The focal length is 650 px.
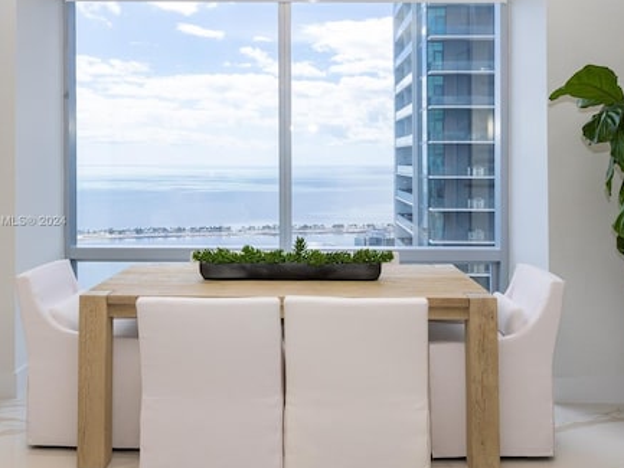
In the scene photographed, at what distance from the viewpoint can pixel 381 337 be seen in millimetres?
2389

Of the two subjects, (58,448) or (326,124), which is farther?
(326,124)

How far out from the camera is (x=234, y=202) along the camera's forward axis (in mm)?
4445

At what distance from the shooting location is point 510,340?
9.11 feet

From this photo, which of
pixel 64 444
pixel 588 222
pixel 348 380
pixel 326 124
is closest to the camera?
pixel 348 380

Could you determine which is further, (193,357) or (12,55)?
(12,55)

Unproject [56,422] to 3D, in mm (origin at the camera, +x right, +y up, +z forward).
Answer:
(-1140, -845, 2987)

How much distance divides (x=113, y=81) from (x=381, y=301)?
113 inches

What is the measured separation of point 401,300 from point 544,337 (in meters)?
0.79

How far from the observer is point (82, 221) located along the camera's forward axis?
4.47 metres

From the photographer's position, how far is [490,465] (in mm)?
2662

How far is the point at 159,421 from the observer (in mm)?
2513

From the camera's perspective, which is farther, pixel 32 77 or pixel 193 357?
pixel 32 77

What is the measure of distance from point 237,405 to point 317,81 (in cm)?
254

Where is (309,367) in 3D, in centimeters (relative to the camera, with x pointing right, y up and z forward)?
(-1, -50, 245)

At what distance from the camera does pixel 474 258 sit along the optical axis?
432 cm

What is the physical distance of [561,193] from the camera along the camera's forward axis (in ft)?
11.9

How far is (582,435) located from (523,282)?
81 centimetres

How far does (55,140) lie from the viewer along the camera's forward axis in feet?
14.1

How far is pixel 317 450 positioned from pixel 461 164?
8.20ft

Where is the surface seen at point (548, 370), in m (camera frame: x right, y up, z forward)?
(1.02, -0.59, 2.78)

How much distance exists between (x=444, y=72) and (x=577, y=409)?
7.45ft

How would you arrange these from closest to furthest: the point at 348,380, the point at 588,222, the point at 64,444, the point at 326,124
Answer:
1. the point at 348,380
2. the point at 64,444
3. the point at 588,222
4. the point at 326,124
